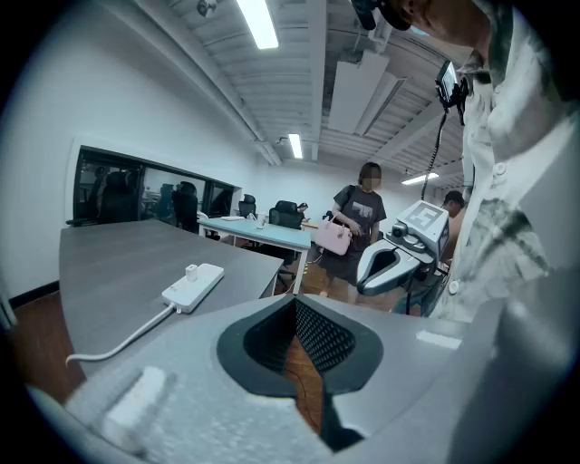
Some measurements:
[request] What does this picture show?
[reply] A wide-angle view of a white-walled office with tables, dark office chairs and several people, seen from behind a gripper, with a second gripper-like device on the right.
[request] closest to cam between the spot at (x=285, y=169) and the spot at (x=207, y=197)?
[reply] The nearer one is the spot at (x=207, y=197).
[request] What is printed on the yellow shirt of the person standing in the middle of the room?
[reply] The shirt isn't yellow; it is a dark T-shirt with a graphic on the front.
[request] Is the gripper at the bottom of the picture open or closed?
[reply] The gripper is open, with a gap between its two dark jaws.
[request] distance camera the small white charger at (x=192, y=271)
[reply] The camera is 34 centimetres from the small white charger at (x=192, y=271).
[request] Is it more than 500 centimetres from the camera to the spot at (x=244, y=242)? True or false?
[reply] False
